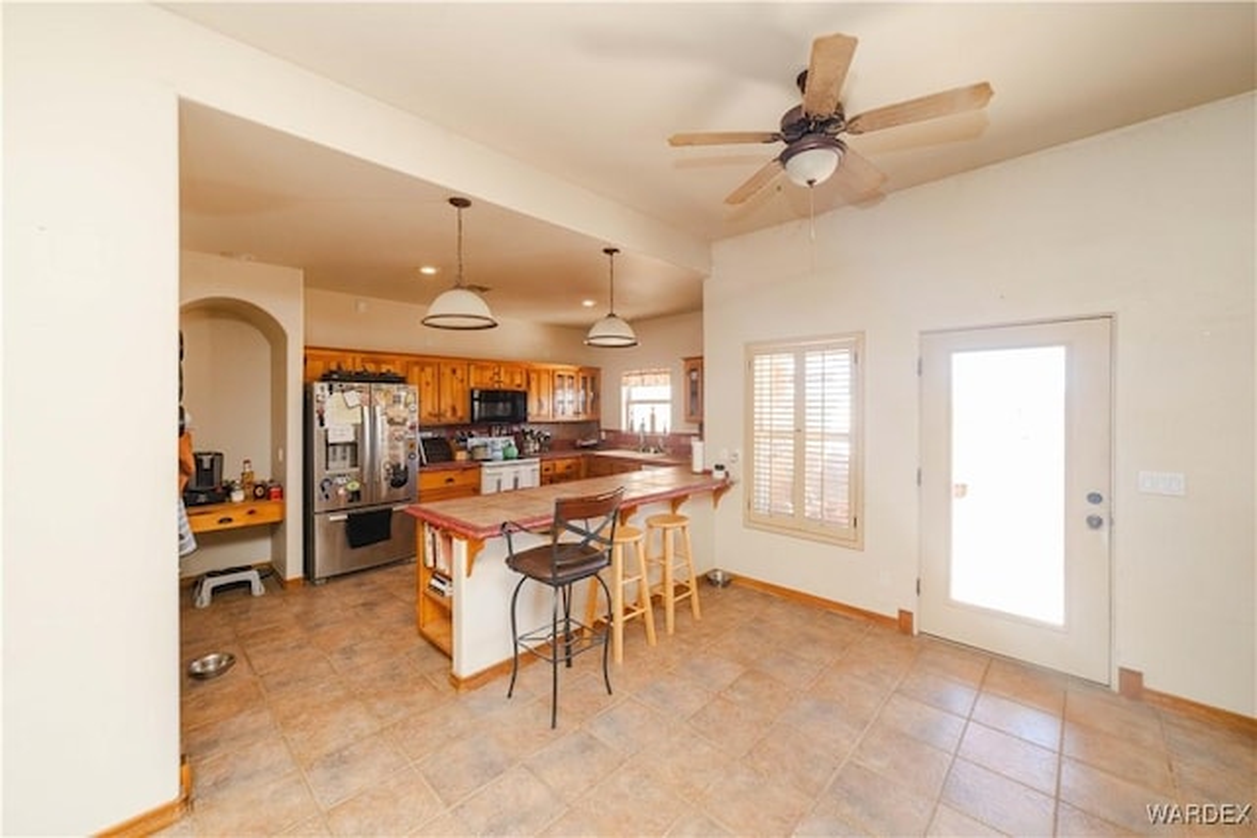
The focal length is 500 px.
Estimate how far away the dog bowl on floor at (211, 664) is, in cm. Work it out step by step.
Endpoints: (187, 674), (235, 657)
Physical span ≈ 30.2 cm
Span in the image = √((235 - 187)² + (674 - 657)²) = 51 px
Depth = focal length · physical span / span in the image = 500 · 30.2 / 51 = 296.1 cm
